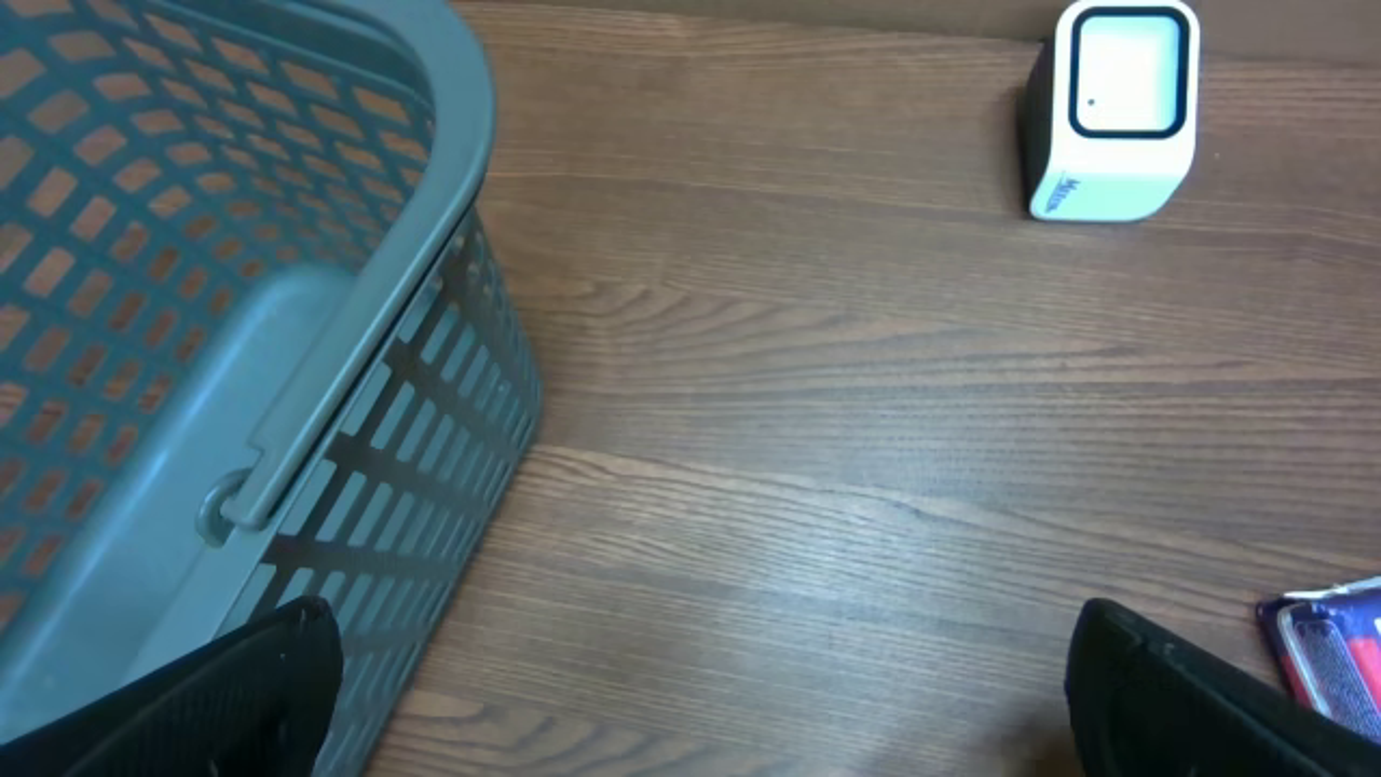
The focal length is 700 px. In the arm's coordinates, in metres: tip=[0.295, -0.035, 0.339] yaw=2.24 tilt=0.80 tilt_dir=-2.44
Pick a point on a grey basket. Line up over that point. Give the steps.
Grey basket: pixel (175, 150)
Going straight down, the gripper lands at: (708, 639)
Error right in the picture ≈ -0.292 m
Error up in the picture ≈ 0.251 m
Picture right, in the arm's axes = (cos(yaw), sin(yaw)) = (cos(2.24), sin(2.24)) = (-0.620, 0.784)
Picture up, in the arm's axes = (-sin(yaw), cos(yaw)) = (-0.784, -0.620)
Move = error right × picture right + error up × picture up = -0.292 × (-0.620, 0.784) + 0.251 × (-0.784, -0.620) = (-0.016, -0.385) m
Target = tip + move = (0.295, -0.035) + (-0.016, -0.385) = (0.279, -0.420) m
Distance to move = √((-0.016)² + (-0.385)²) = 0.385 m
Already lined up (within 0.02 m)? 0.385 ≥ 0.02, so no
